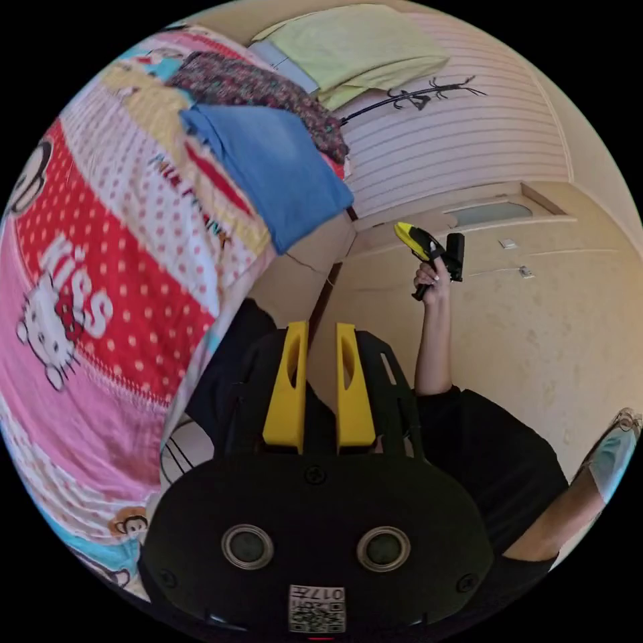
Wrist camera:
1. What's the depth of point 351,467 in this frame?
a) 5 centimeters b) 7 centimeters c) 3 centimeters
a)
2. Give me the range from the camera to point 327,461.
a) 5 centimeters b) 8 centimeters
a)
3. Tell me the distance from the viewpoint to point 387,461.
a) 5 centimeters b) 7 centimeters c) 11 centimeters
a)
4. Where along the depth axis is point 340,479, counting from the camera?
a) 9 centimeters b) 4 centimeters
b)
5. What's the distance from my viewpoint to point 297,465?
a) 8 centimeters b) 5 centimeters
b)
